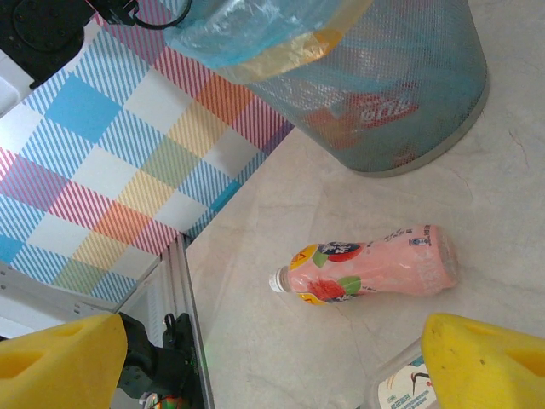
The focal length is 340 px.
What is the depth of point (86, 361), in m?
0.07
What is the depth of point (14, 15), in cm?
25.4
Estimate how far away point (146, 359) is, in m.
0.45
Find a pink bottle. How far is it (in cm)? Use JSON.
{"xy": [366, 273], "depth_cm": 32.4}
